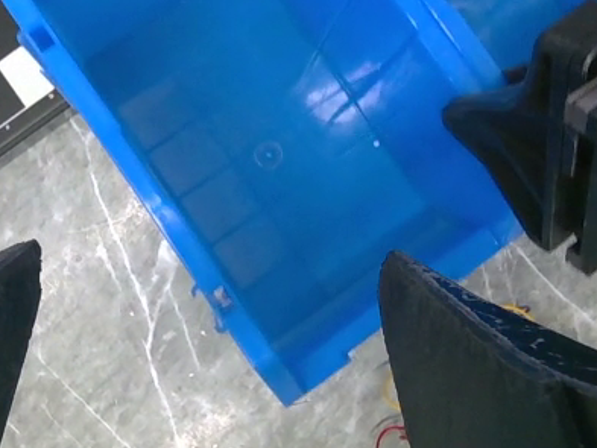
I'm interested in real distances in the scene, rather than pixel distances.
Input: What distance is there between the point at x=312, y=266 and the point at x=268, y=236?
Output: 3.3cm.
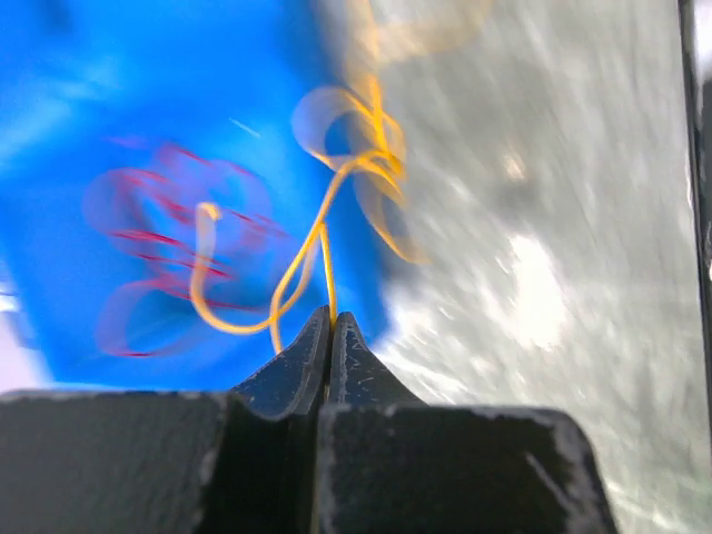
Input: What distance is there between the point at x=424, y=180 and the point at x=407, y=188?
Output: 1.1cm.
